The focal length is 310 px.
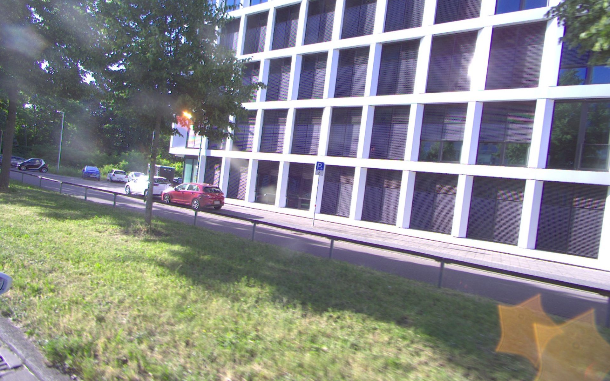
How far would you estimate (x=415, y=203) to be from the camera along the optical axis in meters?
16.4

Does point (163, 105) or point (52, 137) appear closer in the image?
point (163, 105)

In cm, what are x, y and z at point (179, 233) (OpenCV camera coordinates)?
(-349, 90, 861)

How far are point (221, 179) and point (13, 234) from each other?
17708mm

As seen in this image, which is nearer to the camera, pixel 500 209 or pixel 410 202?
pixel 500 209

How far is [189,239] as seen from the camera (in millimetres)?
7310

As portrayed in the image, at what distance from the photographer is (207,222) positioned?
13.6m

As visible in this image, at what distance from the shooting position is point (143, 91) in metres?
6.72

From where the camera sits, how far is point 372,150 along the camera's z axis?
17.7 metres

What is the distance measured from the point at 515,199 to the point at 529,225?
1.23m

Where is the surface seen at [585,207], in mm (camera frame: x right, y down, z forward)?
(11464, 341, 12873)

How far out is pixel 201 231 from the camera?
9507mm

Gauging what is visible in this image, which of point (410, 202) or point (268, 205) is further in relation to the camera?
point (268, 205)

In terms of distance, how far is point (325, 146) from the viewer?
19044mm

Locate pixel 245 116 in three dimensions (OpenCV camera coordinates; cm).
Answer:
(-155, -200, 790)

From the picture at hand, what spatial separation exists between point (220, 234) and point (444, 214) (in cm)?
1131

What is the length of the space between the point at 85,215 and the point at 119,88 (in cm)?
446

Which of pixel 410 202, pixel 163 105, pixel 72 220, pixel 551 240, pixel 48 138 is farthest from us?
pixel 48 138

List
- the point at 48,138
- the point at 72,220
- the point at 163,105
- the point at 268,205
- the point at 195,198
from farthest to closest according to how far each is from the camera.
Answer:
the point at 48,138
the point at 268,205
the point at 195,198
the point at 72,220
the point at 163,105

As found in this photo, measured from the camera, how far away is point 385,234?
1645cm

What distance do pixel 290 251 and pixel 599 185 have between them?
13204mm

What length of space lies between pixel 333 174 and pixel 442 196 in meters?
6.26

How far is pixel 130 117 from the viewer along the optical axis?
304 inches
